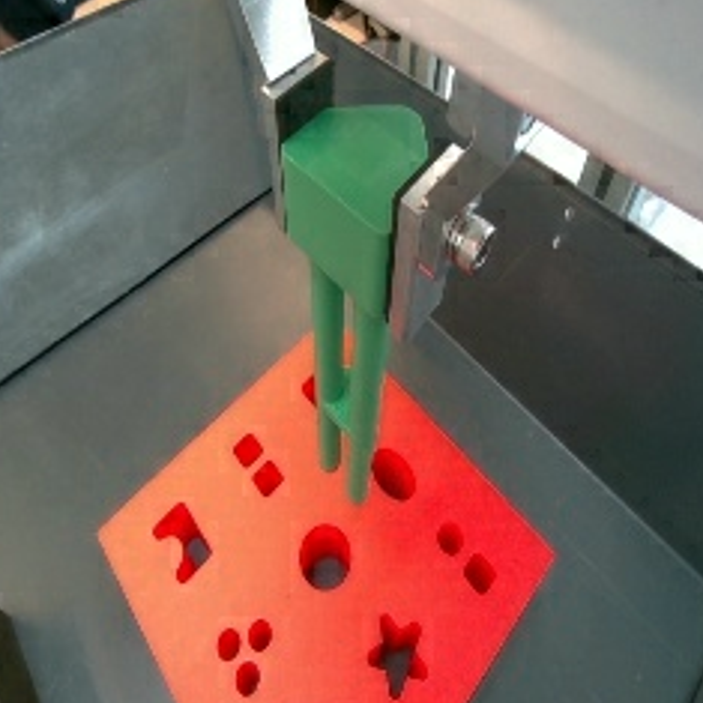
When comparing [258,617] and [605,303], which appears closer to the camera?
[258,617]

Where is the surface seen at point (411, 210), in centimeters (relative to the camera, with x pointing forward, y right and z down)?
(10.9, 1.4, -2.5)

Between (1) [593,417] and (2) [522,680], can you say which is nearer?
(2) [522,680]

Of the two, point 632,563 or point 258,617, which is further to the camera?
point 632,563

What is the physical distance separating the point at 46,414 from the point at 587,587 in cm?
48.0

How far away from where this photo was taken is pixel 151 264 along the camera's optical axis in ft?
1.654

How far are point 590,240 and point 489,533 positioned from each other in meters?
0.169

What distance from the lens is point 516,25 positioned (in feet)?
0.238

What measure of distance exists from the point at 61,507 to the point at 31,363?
13.6 centimetres

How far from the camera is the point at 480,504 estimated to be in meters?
0.339

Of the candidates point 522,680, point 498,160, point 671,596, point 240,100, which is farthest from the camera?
point 240,100

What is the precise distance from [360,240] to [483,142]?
0.035 m

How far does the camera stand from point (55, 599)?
347 millimetres

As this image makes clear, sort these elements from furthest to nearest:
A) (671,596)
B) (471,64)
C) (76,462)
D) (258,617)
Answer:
(76,462)
(671,596)
(258,617)
(471,64)

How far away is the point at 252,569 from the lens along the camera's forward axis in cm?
31.3

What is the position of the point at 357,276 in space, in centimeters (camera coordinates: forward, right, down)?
(13.1, 0.2, -1.6)

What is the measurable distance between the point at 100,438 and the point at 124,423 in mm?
22

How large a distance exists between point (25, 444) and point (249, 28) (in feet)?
1.362

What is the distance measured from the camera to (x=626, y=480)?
38.7cm

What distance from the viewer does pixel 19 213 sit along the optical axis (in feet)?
1.461

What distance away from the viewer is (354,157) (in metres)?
0.129

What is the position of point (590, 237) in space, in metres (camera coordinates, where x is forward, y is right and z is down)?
(0.332, 0.167, -0.060)

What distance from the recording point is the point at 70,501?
38.4 centimetres
